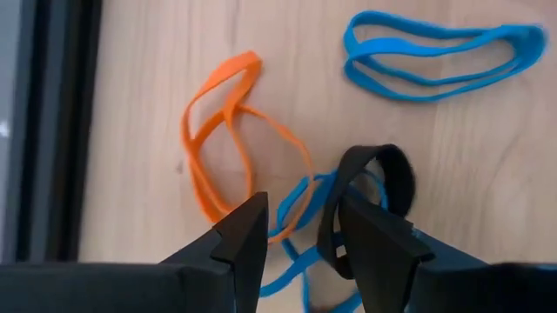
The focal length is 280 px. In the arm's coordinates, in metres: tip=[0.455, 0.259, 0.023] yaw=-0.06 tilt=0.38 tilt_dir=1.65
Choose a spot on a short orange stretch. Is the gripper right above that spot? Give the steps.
Short orange stretch: at (244, 62)
Where the gripper would land: (305, 203)
Offset right in the image ≈ -0.026 m
Offset up in the image ≈ 0.061 m
Image right, in the arm's axes = (cos(yaw), sin(yaw)) = (cos(-0.06), sin(-0.06)) = (0.998, -0.060)
Image up, in the arm's axes = (-sin(yaw), cos(yaw)) = (0.060, 0.998)
Move = offset right × image right + offset up × image up = -0.026 × (0.998, -0.060) + 0.061 × (0.060, 0.998) = (-0.022, 0.062) m
Goal = tip + move = (0.455, 0.259) + (-0.022, 0.062) = (0.433, 0.321) m
Distance to move = √((-0.022)² + 0.062²) = 0.066 m
Lined up (within 0.02 m)? 0.066 ≥ 0.02, so no
